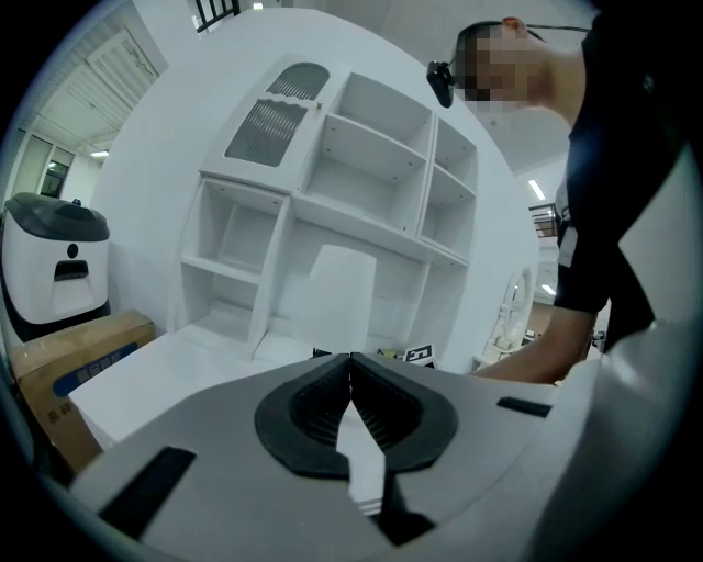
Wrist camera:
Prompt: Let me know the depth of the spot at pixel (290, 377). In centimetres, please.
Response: 7.4

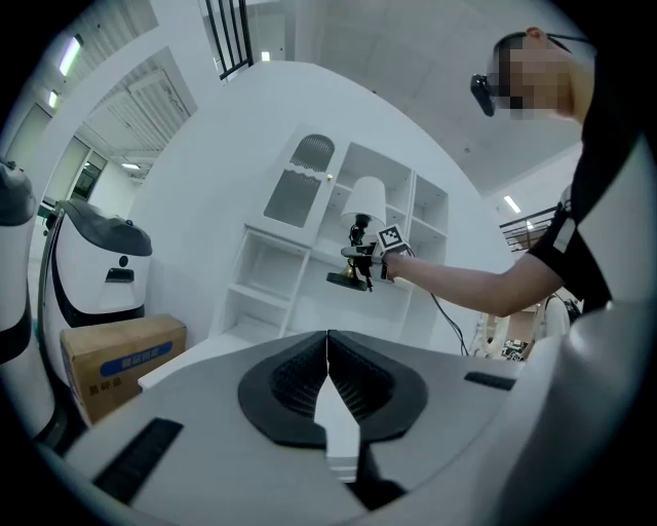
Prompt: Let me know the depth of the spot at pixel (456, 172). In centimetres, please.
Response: 133.8

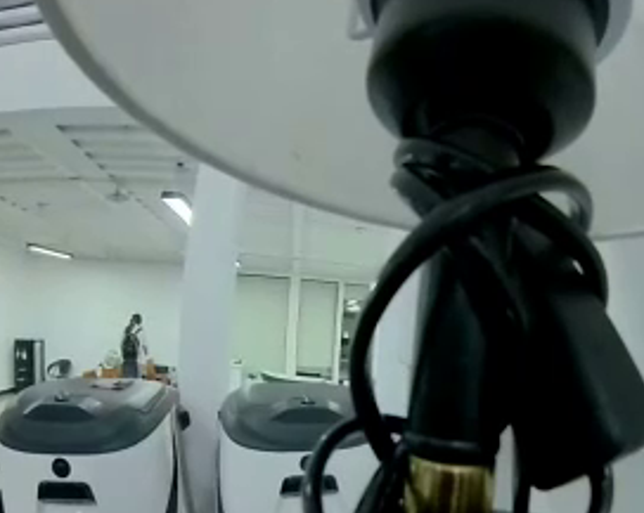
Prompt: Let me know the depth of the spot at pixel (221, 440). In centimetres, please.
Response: 104.7

